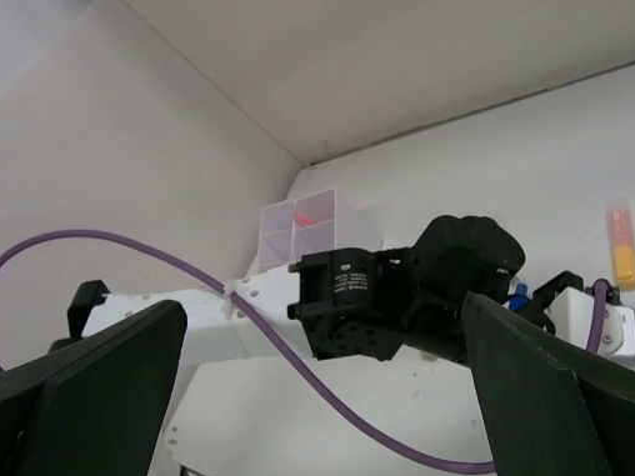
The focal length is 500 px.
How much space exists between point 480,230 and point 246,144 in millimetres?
899

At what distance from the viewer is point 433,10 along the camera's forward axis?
2.516 ft

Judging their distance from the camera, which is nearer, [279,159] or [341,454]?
[341,454]

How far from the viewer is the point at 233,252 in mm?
1114

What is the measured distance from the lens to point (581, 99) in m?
0.71

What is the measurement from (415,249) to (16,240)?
742mm

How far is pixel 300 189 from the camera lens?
1166mm

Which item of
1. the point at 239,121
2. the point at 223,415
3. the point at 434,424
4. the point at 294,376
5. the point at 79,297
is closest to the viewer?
the point at 79,297

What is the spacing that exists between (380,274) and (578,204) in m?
0.37

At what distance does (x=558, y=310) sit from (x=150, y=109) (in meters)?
0.91

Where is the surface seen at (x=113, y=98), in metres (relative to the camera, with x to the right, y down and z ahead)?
(-0.399, -0.274, 0.983)

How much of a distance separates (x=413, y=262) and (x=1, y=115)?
809 mm

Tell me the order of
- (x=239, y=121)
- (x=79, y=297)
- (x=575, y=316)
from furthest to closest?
(x=239, y=121) > (x=79, y=297) > (x=575, y=316)

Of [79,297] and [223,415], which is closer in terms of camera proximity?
[79,297]

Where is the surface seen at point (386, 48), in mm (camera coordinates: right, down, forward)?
(122, -333, 862)

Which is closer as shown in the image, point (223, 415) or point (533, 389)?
point (533, 389)

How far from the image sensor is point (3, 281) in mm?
815

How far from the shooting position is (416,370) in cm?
62.1

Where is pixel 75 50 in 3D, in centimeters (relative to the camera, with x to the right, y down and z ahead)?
(-45.6, -35.4, 95.0)

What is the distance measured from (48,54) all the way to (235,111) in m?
0.40

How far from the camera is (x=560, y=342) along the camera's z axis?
0.10 meters

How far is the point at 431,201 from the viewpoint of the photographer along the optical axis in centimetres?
80.4

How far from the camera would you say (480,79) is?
2.751ft
